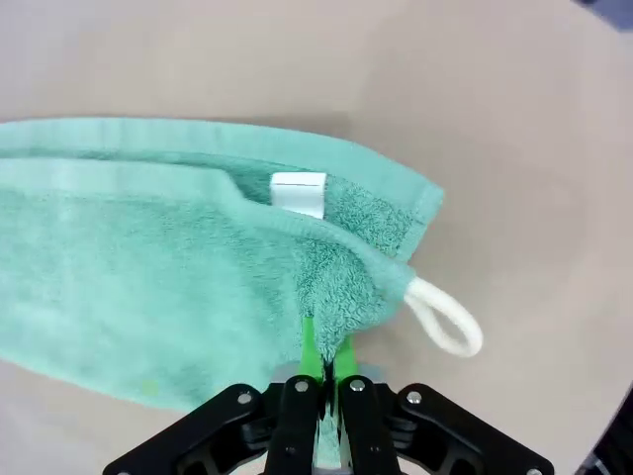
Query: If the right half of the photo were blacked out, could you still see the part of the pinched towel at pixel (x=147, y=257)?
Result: yes
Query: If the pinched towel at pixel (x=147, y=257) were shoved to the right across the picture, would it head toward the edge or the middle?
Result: the middle
